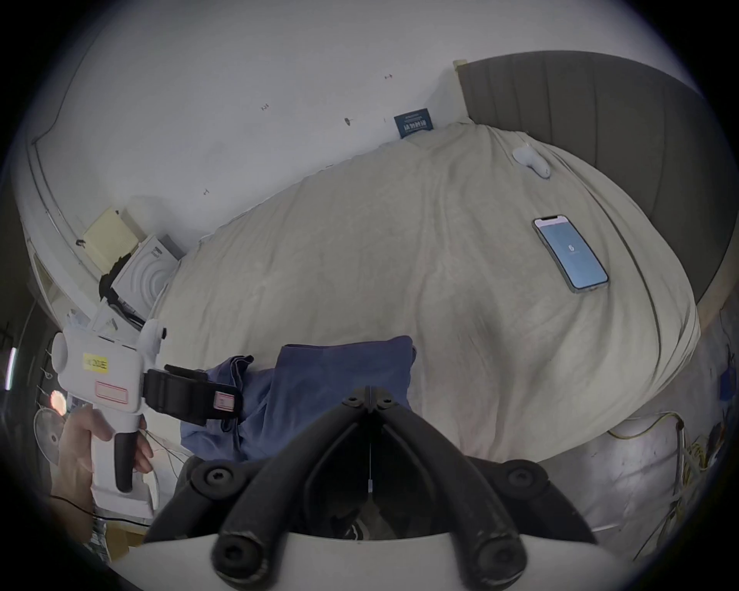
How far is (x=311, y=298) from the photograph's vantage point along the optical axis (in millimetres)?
356

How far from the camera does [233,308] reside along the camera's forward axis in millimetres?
444

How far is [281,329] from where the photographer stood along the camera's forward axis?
341 millimetres

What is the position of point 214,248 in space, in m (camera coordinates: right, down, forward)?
(-0.738, -0.225, 0.860)

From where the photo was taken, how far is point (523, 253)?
253mm

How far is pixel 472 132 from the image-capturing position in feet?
1.889

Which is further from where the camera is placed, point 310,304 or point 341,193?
point 341,193

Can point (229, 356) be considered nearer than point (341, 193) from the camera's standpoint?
Yes

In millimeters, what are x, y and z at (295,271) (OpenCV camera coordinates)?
(-149, -49, 423)

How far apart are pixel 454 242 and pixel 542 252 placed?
5.27 inches

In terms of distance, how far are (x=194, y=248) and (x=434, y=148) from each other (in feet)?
4.982

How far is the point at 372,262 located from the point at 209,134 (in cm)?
129.1

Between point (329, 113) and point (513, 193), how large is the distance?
3.182ft

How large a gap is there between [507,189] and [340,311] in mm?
385

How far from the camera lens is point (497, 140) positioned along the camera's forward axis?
17.99 inches

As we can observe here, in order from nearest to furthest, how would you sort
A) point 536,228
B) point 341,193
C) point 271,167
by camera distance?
point 536,228 → point 341,193 → point 271,167

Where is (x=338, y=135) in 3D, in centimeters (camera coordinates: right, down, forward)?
(-15.8, -80.6, 90.4)

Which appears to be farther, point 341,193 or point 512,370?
point 341,193

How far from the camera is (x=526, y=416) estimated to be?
0.151m

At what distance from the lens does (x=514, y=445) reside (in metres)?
0.141

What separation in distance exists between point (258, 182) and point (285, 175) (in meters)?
0.171

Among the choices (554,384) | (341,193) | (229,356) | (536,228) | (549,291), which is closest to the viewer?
(554,384)

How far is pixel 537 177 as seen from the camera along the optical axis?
325 millimetres
